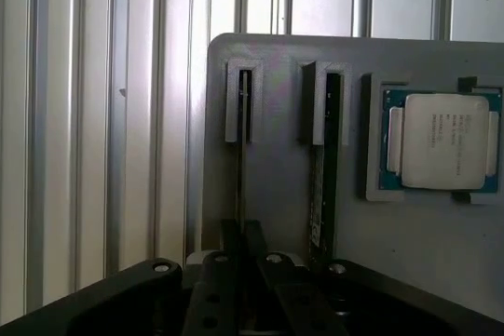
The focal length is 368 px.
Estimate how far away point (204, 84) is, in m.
0.182
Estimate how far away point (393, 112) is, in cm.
15.9
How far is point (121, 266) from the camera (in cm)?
18.6
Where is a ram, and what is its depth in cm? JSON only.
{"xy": [243, 142], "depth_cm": 15.5}
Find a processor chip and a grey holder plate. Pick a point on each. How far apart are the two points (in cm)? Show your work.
Processor chip: pixel (441, 140), depth: about 15.8 cm
Grey holder plate: pixel (277, 190), depth: about 17.2 cm
Difference across the image: about 7.3 cm
Depth difference = 17.2 - 15.8 = 1.4 cm
Straight-line distance = sqrt(difference across the image^2 + depth difference^2) = sqrt(7.3^2 + 1.4^2) = 7.4 cm
